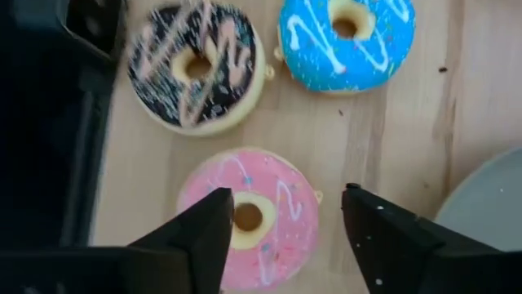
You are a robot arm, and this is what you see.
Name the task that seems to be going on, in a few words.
Picking up a toy donut
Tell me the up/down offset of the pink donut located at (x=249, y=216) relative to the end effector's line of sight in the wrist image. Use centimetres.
Move 3.5 cm down.
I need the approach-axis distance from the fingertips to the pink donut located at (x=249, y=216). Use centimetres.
3.4 cm along the approach axis.
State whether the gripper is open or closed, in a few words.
The gripper is open
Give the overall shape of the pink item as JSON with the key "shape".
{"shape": "ring"}
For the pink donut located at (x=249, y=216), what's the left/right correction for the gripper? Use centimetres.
For the pink donut located at (x=249, y=216): 1.8 cm to the left.
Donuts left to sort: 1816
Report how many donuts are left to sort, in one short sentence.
There are 1816 donuts left to sort.
